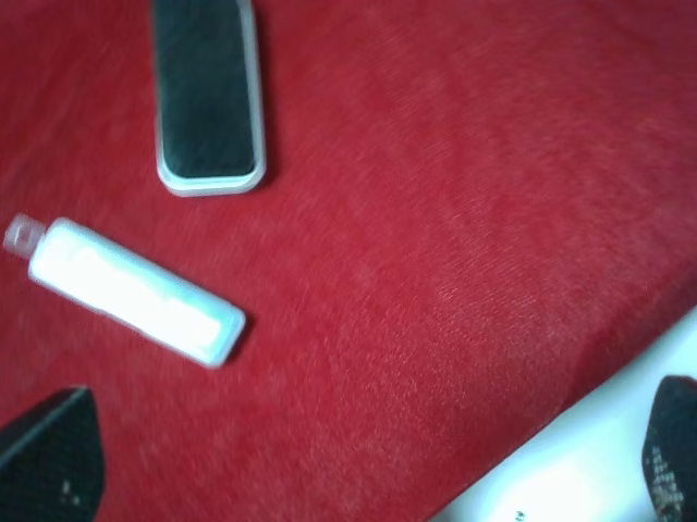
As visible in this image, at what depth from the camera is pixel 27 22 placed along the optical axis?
423mm

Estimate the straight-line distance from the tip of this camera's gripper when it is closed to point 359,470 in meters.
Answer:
0.28

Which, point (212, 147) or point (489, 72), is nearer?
point (212, 147)

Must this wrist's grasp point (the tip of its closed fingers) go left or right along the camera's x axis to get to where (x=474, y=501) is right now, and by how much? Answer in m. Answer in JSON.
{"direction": "right", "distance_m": 0.065}

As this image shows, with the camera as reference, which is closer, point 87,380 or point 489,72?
point 87,380

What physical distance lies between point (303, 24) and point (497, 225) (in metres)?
0.18

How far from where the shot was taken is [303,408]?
395 millimetres

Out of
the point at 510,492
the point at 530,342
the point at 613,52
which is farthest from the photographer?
the point at 613,52

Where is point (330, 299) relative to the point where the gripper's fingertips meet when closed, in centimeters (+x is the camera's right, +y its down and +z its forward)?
(-1.8, -0.9, 28.1)

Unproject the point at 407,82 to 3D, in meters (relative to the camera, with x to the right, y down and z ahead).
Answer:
(0.034, -0.118, 0.426)

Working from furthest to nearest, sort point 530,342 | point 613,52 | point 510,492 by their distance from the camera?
point 613,52
point 530,342
point 510,492

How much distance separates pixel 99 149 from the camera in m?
0.41

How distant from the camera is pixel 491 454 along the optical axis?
1.296ft

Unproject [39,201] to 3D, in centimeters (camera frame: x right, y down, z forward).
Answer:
(-19.2, -3.9, 40.7)

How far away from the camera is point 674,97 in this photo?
1.414ft

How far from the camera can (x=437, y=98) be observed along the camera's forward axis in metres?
0.42

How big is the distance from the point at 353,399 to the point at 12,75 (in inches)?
11.55

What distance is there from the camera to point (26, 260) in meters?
0.40

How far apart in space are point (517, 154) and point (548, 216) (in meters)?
0.04

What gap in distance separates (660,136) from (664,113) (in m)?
0.02

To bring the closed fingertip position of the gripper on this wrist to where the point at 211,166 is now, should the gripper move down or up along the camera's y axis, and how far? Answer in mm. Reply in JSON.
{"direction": "up", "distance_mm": 87}

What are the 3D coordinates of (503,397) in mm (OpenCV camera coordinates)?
(90, 80, 400)

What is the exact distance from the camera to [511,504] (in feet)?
1.24

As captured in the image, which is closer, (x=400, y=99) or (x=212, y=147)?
(x=212, y=147)

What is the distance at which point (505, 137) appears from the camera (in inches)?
16.67

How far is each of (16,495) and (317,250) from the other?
0.33 meters

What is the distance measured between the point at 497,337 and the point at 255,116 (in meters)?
0.20
